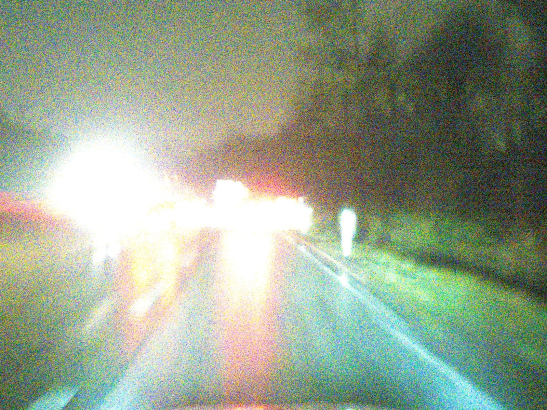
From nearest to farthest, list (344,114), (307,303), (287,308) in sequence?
(287,308) < (307,303) < (344,114)

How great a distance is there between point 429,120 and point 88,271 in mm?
28444

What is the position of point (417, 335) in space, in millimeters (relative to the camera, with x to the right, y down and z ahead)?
(1710, 1474, 6541)

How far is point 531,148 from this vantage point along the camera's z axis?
1314cm

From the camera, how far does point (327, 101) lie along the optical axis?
116 feet

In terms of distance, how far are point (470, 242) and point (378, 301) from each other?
911cm

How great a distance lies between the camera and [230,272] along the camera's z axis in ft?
38.2

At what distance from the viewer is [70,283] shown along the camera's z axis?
1001cm

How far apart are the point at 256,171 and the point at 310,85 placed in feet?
130

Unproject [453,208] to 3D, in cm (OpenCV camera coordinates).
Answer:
(700, 15, 2145)

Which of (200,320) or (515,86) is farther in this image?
(515,86)

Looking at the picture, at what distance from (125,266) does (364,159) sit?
2372 centimetres

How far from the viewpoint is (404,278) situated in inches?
420

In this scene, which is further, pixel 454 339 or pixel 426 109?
pixel 426 109

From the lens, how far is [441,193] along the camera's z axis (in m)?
21.8

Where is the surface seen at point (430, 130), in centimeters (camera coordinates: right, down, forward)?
(1004, -454, 3523)

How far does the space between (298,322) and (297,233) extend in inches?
806

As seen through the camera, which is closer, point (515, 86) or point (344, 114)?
point (515, 86)

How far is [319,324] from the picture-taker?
7.06 metres

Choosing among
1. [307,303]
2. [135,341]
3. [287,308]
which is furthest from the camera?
[307,303]

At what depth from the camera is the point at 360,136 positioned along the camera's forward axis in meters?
34.4

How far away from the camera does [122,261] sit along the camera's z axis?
541 inches

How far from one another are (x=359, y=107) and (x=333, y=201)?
886 centimetres
